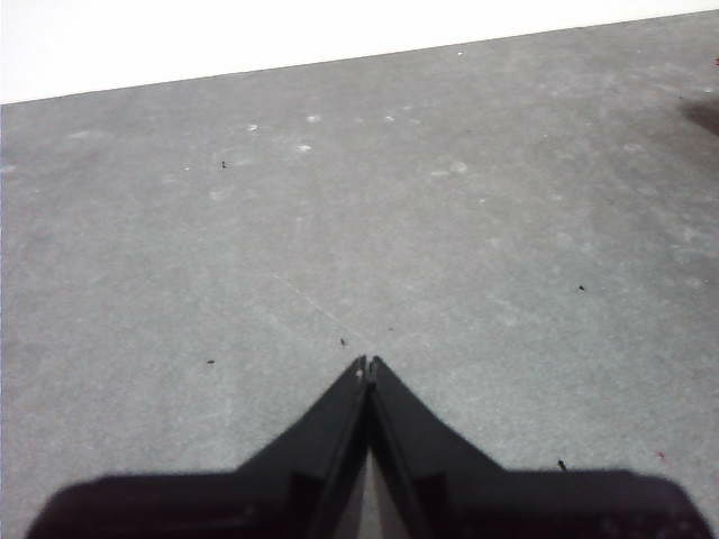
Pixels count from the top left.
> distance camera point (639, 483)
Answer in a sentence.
In camera coordinates, point (639, 483) has a depth of 56 millimetres.
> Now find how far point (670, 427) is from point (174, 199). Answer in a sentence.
A straight line from point (174, 199) to point (670, 427) would be 376 millimetres long.
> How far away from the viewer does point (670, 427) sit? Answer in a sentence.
The distance from the camera to point (670, 427) comes out to 230 millimetres.
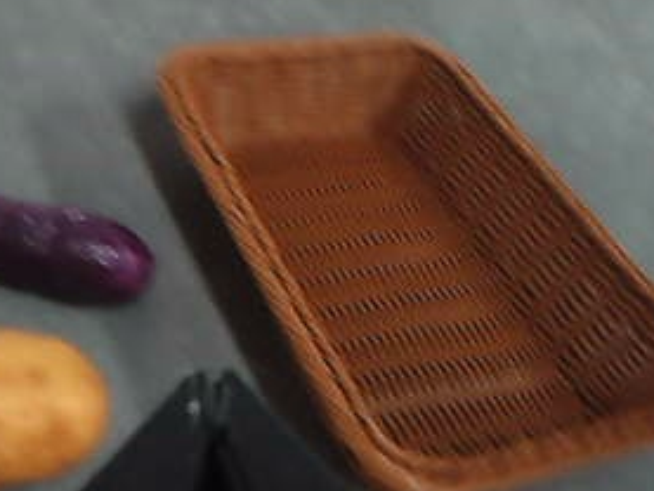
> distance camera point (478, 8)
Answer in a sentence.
In camera coordinates, point (478, 8) has a depth of 841 millimetres.
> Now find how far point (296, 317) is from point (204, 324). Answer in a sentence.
A straight line from point (204, 324) to point (296, 317) would be 79 millimetres long.
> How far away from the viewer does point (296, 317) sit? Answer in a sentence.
The distance from the camera to point (296, 317) comes out to 468 millimetres.
